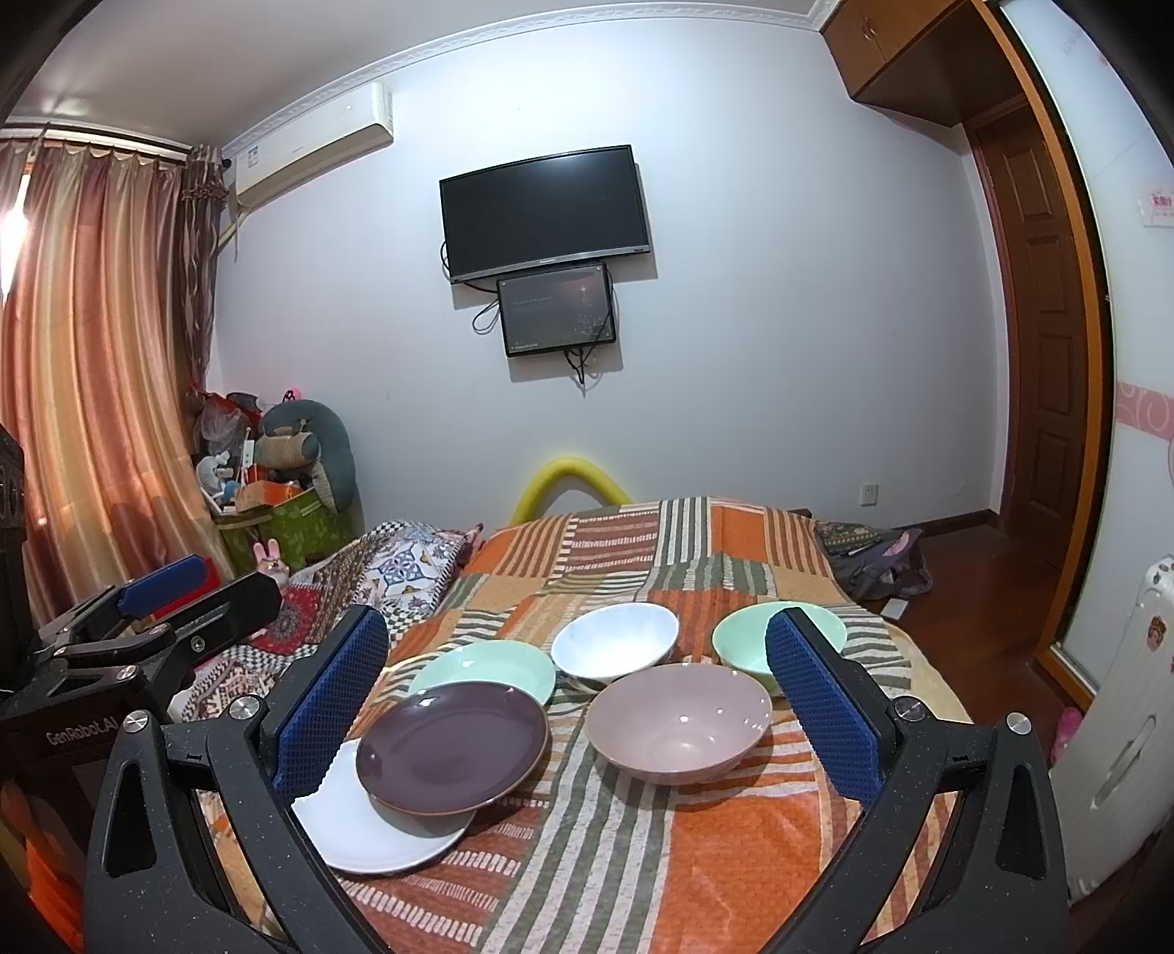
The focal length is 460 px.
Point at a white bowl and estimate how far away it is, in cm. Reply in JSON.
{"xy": [617, 641], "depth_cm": 53.1}
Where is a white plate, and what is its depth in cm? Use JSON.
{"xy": [356, 833], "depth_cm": 28.2}
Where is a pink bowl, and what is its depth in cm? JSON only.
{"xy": [682, 723], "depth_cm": 37.5}
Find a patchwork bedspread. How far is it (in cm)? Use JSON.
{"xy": [588, 859], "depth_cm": 24.9}
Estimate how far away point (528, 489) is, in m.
1.734
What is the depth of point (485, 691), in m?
0.450
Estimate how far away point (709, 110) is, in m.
1.260
